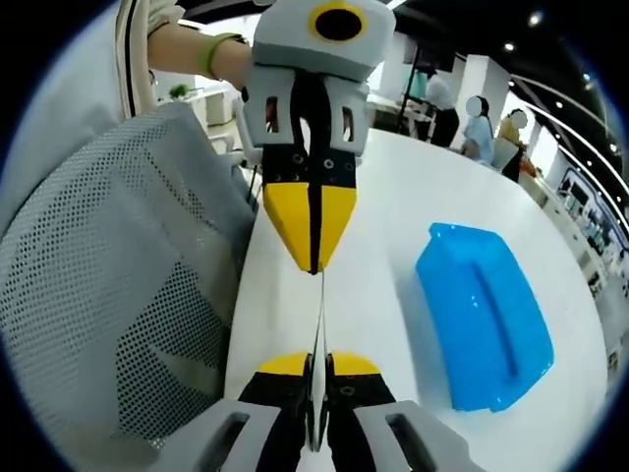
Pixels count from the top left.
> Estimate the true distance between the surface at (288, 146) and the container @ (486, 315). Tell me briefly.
24.3 centimeters
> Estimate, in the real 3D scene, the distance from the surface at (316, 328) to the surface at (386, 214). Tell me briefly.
Somewhere around 17.4 centimeters.
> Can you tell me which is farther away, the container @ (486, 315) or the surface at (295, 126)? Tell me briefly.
I'd go with the container @ (486, 315).
